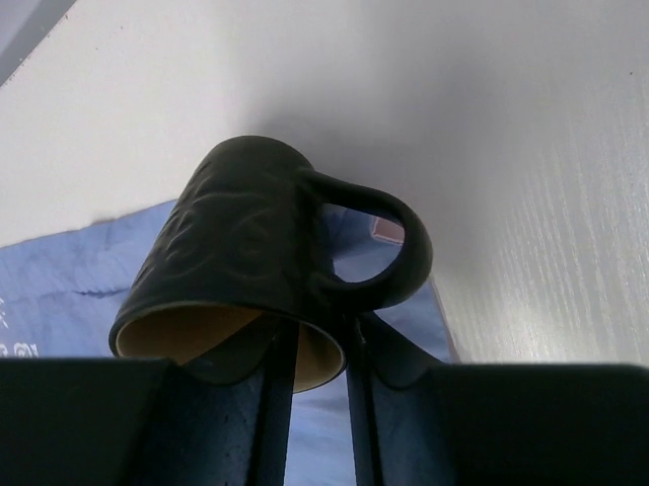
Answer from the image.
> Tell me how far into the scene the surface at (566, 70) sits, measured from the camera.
~11 centimeters
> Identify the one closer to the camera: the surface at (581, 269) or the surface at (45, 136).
the surface at (581, 269)
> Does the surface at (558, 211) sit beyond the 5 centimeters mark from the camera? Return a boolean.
true
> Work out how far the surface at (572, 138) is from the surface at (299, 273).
~9 centimeters
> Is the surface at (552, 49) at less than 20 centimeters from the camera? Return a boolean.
true
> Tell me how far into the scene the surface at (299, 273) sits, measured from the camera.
~11 centimeters
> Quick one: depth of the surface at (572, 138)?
~12 centimeters
